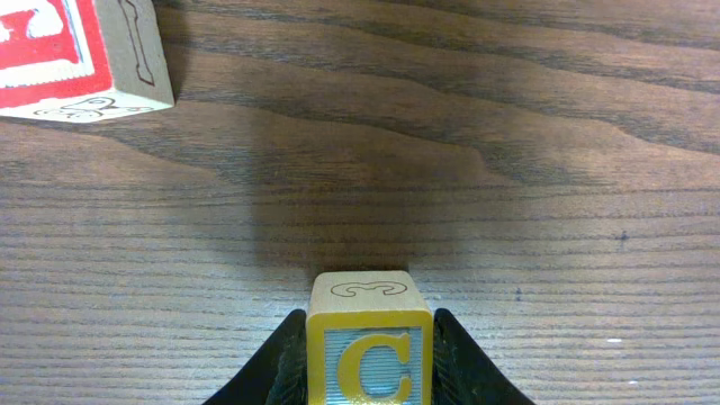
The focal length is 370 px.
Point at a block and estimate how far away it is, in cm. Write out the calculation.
Pixel: (368, 326)
Edge pixels: (307, 338), (432, 338)
Apparent span = 432 - 307 = 125 px
Physical span ≈ 2.8 cm
Distance from the camera = focal length × physical span / apparent span = 370 × 2.8 / 125 = 8.3 cm
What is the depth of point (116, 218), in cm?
11.0
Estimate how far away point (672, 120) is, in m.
0.11
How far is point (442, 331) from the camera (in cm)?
8.1
